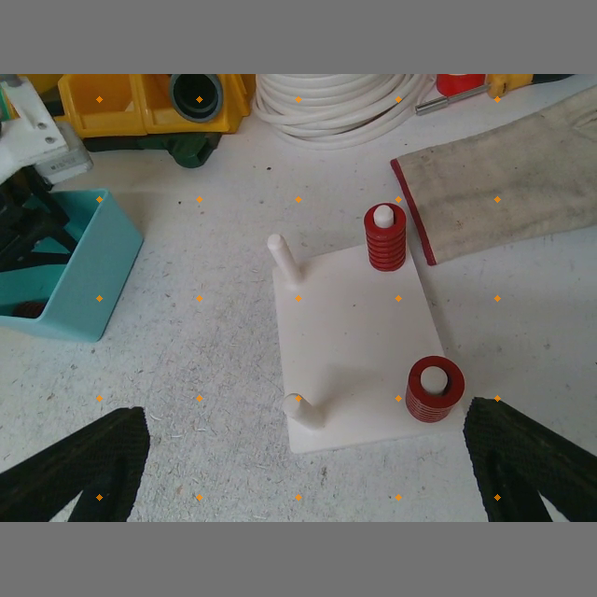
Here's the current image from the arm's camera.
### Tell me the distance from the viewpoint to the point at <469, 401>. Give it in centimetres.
Maybe 25 centimeters.

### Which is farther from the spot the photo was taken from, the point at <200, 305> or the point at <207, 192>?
My answer is the point at <207, 192>.

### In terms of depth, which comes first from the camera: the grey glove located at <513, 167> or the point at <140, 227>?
The grey glove located at <513, 167> is closer to the camera.

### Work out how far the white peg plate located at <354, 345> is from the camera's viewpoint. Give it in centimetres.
About 28 centimeters from the camera.

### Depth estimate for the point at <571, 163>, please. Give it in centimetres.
Estimated at 29 centimeters.

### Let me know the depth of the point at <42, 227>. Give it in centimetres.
That's 31 centimeters.

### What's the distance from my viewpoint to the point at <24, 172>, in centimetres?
Roughly 29 centimeters.

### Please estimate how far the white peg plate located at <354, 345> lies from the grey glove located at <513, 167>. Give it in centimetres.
~21 centimeters

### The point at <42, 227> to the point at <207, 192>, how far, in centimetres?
Close to 17 centimeters.

